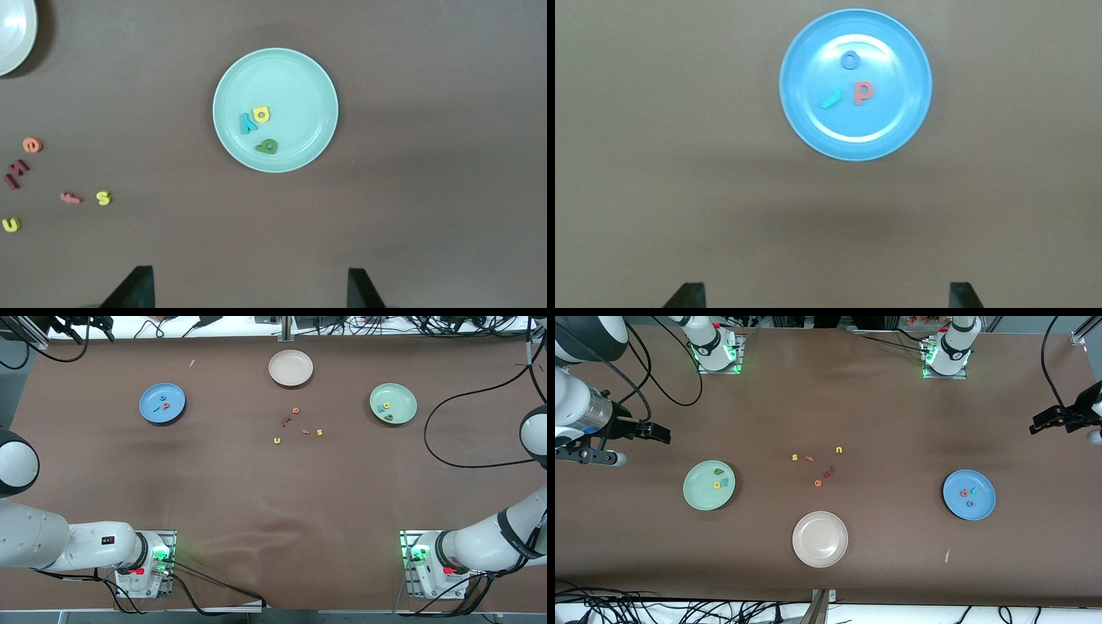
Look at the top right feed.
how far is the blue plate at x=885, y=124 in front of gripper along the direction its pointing 40.2 centimeters
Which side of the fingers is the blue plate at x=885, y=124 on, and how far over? right by 5.1 centimeters
